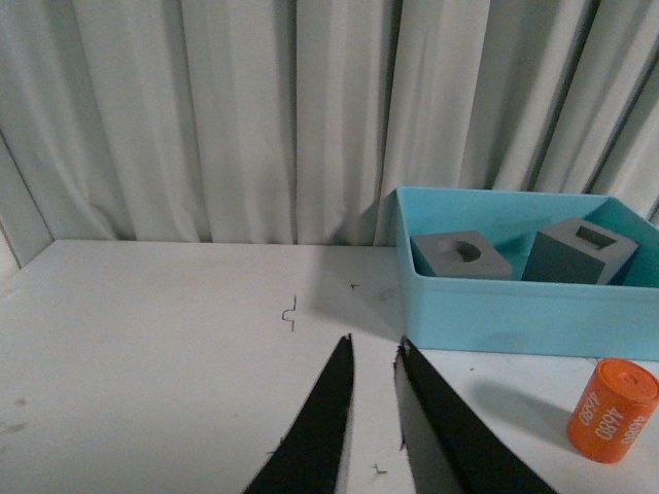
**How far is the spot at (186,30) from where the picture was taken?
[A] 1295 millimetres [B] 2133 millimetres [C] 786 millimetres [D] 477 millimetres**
D

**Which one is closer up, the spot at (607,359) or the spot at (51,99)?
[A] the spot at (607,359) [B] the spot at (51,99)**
A

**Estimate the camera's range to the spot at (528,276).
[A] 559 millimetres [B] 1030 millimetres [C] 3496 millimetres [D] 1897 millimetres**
A

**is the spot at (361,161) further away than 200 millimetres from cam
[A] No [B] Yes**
B

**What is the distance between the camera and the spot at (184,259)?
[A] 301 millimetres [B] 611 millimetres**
B

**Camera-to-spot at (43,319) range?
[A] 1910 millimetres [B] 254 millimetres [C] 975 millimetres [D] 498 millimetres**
D

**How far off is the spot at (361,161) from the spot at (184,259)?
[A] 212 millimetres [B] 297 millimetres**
B

